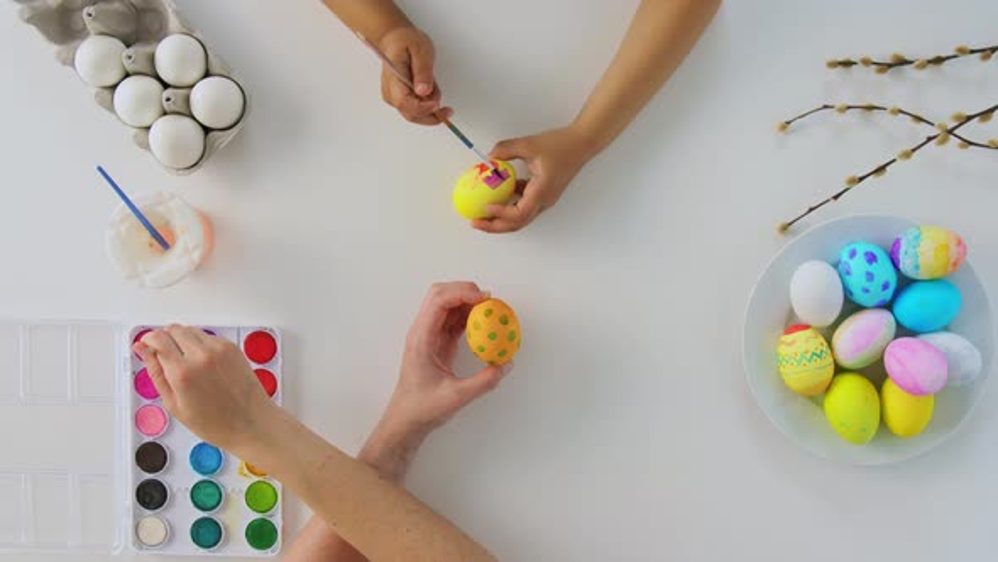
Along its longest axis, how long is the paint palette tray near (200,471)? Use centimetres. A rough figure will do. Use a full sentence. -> The actual length of the paint palette tray near (200,471) is close to 19 cm.
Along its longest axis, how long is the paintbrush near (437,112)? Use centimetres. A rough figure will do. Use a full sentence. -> The actual length of the paintbrush near (437,112) is close to 16 cm.
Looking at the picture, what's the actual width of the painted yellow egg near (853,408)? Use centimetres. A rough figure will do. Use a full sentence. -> The painted yellow egg near (853,408) is roughly 4 cm across.
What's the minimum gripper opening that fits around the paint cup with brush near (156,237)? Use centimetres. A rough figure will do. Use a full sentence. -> Width-wise, the paint cup with brush near (156,237) comes in at 8 cm.
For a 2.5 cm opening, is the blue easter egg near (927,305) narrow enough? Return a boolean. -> False
